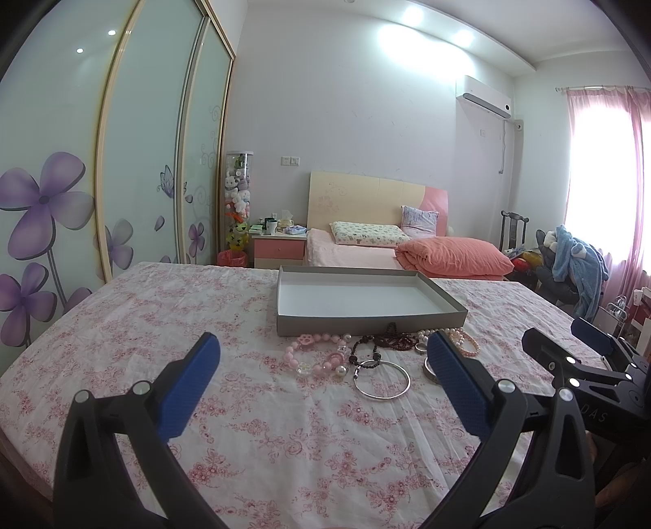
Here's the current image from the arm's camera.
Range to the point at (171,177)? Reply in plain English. The camera is separated from the point at (171,177) by 1.271 metres.
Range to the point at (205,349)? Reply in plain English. The camera is separated from the point at (205,349) by 0.093 metres.
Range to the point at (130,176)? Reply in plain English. The camera is separated from the point at (130,176) by 0.852 metres.
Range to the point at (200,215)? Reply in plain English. The camera is separated from the point at (200,215) by 1.812 metres.
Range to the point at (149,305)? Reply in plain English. The camera is separated from the point at (149,305) by 0.363 metres.
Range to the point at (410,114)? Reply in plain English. The camera is separated from the point at (410,114) by 2.158 metres.
